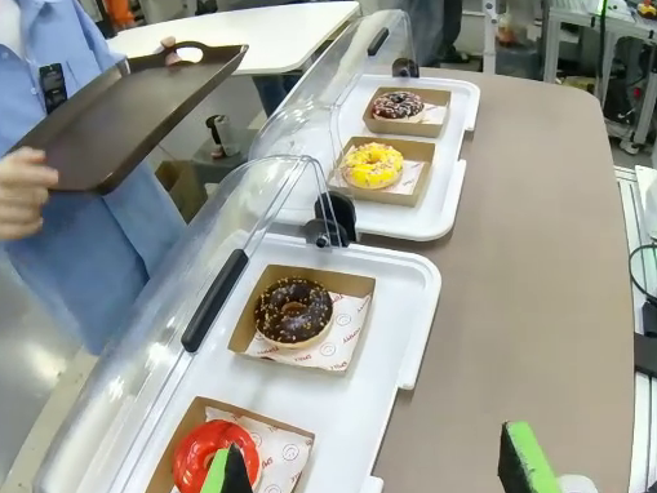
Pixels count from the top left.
- the chocolate donut at x=293, y=312 distance from viewpoint (inches): 21.0
- the chocolate donut at x=293, y=312 width, estimated (inches): 3.6
- range to the red donut at x=195, y=452 (inches): 17.2
